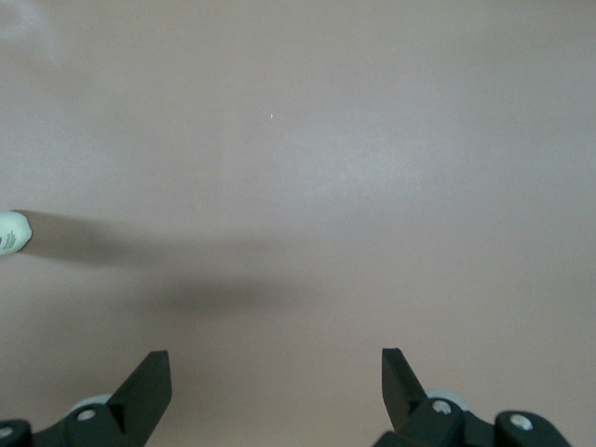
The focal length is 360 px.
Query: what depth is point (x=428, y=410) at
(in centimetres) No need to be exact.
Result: 11cm
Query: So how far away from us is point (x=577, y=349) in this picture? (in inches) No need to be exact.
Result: 25in
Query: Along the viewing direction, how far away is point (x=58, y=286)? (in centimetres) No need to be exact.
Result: 61cm
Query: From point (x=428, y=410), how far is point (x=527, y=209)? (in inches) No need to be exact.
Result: 24in
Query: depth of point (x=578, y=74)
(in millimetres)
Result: 588mm
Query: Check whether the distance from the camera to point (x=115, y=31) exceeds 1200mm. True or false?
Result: False
